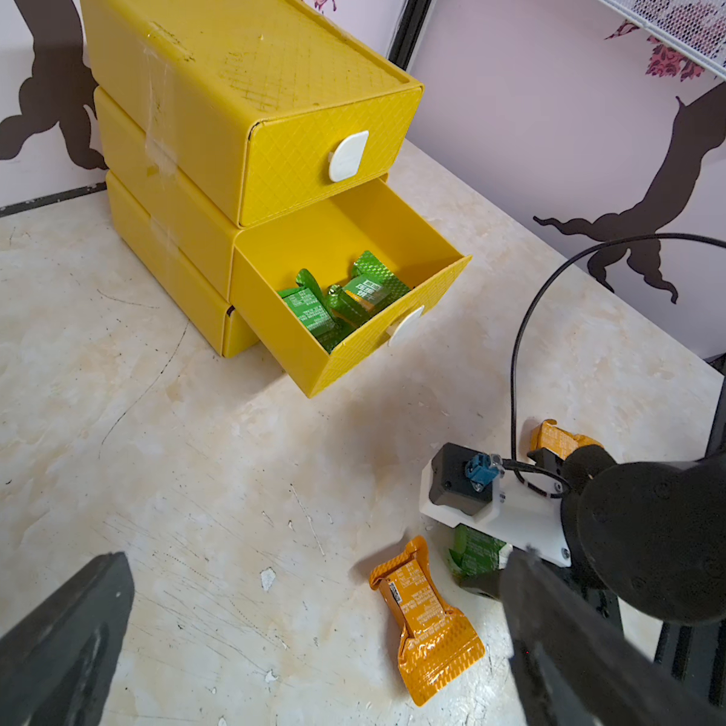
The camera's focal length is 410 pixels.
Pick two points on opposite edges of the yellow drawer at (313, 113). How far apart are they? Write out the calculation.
Real size ≈ 22.9 cm
Edges: (127, 113), (414, 113)
Size in the image = 414 - 127 = 287 px
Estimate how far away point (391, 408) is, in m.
0.42
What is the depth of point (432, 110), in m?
0.82
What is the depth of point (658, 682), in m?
0.06
